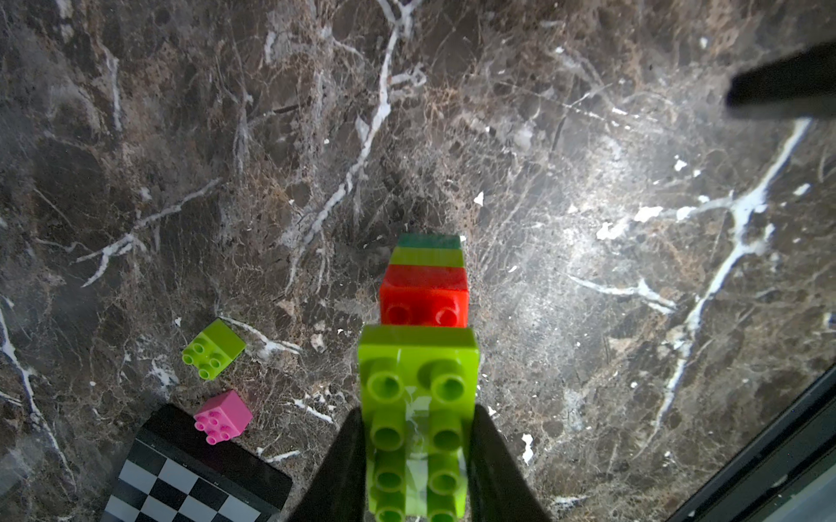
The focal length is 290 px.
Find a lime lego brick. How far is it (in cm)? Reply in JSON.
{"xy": [216, 346], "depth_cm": 22.6}
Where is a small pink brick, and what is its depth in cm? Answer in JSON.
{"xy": [224, 416], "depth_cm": 24.9}
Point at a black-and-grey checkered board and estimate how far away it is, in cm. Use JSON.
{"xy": [158, 492], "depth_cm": 28.0}
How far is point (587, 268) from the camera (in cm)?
19.2
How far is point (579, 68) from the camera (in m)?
0.16
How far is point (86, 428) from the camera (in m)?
0.31
